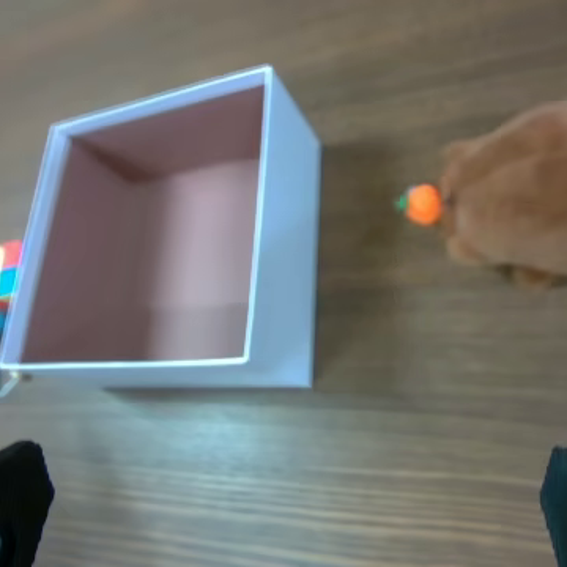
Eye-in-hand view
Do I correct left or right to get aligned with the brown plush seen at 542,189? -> right
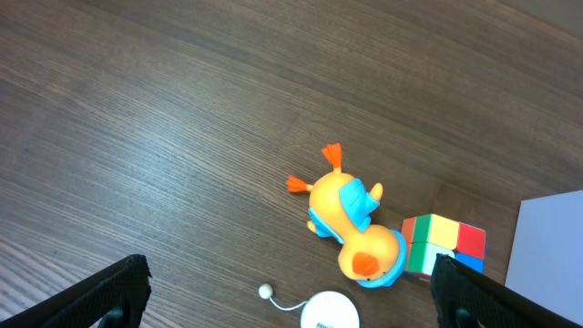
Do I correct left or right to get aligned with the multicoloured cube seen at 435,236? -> right
